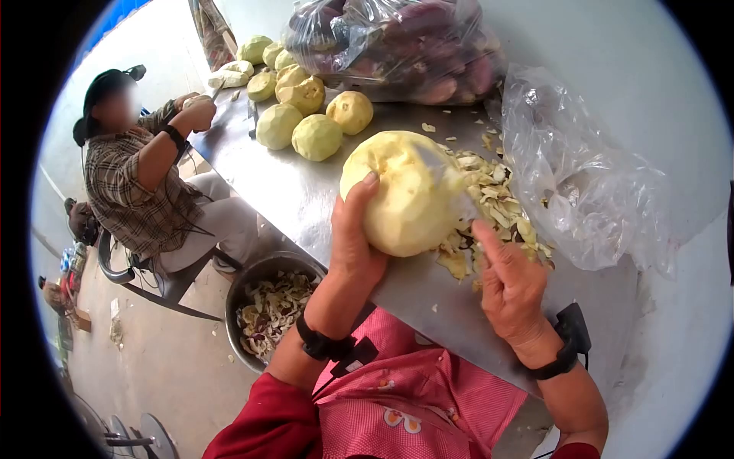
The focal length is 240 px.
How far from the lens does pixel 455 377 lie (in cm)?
42.7

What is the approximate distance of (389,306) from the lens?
27.6 cm

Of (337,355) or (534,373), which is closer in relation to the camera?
(534,373)

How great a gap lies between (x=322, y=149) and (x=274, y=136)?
0.103 meters

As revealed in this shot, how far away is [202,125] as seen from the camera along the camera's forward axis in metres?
0.416

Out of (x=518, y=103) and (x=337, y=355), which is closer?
(x=337, y=355)

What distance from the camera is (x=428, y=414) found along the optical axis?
32.3 cm

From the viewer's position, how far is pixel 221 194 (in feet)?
2.966

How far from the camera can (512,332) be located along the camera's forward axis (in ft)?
0.677

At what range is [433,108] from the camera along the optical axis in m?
0.488

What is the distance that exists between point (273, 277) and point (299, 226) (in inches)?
34.85

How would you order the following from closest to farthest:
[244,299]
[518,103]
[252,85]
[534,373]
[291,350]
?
1. [534,373]
2. [291,350]
3. [518,103]
4. [252,85]
5. [244,299]

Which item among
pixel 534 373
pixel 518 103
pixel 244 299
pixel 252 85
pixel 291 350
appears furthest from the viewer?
pixel 244 299

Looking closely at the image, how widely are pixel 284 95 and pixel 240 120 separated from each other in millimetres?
211

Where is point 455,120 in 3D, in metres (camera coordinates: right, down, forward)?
(0.147, -0.250, 0.460)

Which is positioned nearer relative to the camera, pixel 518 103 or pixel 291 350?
pixel 291 350

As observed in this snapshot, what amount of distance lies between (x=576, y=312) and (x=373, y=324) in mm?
364

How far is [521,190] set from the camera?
314 mm

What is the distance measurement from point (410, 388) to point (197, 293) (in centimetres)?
136.8

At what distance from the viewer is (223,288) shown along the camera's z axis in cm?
108.2

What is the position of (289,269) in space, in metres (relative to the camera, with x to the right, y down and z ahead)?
(-0.488, 0.171, 1.077)

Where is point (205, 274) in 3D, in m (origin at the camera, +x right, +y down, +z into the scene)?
(-1.138, 0.250, 1.120)

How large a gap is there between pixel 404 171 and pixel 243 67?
2.906 ft
